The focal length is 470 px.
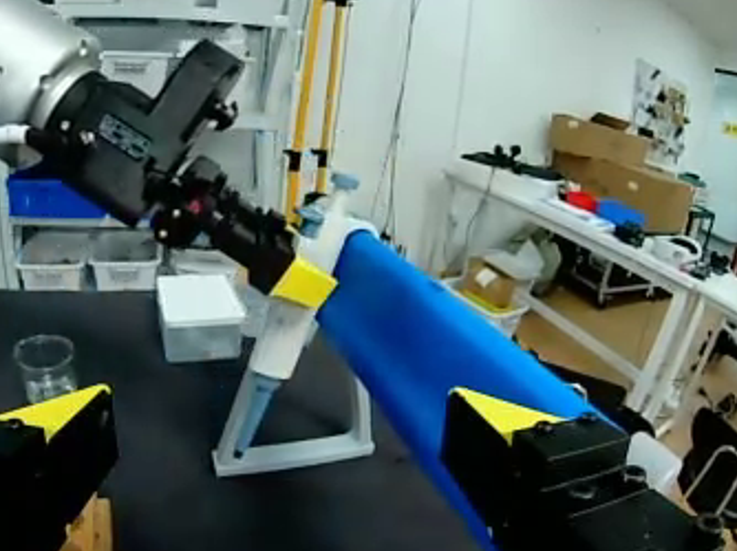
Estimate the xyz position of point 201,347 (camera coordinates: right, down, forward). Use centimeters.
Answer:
(-20.9, 9.5, 56.3)

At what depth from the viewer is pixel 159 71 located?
1.42 meters

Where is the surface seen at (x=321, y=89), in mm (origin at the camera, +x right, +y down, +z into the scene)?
(-225, -960, 2261)

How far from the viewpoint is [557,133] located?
2.96 metres

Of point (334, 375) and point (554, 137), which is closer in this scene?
point (334, 375)

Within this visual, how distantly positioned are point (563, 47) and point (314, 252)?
345.7 cm

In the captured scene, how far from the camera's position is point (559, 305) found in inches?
115.06

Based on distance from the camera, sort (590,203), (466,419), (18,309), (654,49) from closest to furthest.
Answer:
(466,419), (18,309), (590,203), (654,49)

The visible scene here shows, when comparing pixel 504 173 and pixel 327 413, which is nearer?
pixel 327 413

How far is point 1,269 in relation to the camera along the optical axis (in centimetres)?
149.1

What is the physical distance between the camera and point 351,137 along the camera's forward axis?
8.170 ft

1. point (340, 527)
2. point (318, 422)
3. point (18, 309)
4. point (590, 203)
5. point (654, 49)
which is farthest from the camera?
point (654, 49)

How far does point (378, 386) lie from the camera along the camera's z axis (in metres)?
0.24

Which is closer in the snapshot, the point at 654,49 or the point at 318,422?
the point at 318,422

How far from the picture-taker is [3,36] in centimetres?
16.8

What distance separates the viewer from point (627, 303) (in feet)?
10.18

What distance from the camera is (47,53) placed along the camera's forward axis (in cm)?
18.4

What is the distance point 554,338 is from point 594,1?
8.562ft

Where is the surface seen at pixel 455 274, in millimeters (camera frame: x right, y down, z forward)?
(595, -2, 3136)

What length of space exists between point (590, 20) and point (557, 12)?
417mm

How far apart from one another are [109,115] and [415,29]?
2600 mm

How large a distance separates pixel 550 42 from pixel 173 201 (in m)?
3.42

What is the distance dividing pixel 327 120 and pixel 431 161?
96.5cm
